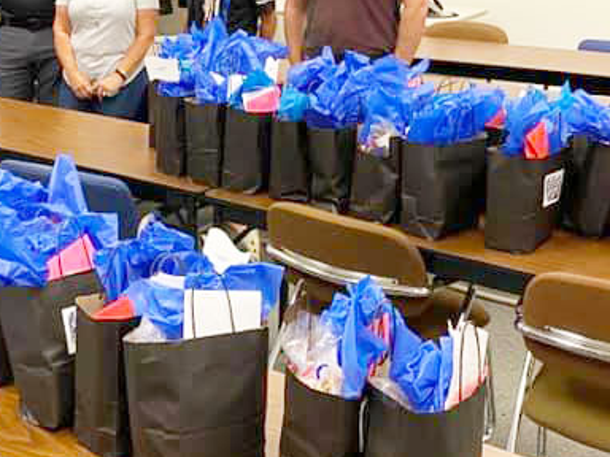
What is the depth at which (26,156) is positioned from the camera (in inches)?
139

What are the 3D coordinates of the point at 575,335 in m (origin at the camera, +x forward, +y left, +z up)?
(2.50, -0.55, -0.22)

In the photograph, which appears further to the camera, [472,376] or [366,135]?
[366,135]

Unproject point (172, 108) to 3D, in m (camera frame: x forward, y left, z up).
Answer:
(3.24, 0.37, 0.33)

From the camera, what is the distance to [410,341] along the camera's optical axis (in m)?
1.51

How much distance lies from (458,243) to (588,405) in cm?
47

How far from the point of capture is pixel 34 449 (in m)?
1.80

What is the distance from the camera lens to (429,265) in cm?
283

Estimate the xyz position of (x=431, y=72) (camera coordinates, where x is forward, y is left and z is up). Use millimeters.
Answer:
(5239, -546, 686)

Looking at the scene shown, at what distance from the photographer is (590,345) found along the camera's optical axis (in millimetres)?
2479

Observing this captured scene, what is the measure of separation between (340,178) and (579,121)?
1.93 ft

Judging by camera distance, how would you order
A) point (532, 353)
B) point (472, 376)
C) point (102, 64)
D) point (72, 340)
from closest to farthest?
1. point (472, 376)
2. point (72, 340)
3. point (532, 353)
4. point (102, 64)

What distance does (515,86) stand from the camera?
14.7 ft

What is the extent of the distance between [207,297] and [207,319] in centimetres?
3

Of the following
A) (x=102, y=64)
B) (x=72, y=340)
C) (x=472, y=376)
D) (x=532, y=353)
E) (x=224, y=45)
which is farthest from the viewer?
(x=102, y=64)

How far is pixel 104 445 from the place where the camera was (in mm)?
1761

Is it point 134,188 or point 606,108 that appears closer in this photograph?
point 606,108

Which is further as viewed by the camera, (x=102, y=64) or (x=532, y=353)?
(x=102, y=64)

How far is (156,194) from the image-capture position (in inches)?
130

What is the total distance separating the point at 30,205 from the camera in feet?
6.50

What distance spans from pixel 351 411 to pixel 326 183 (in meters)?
1.53

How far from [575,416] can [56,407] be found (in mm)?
1239

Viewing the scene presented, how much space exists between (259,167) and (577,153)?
807 millimetres
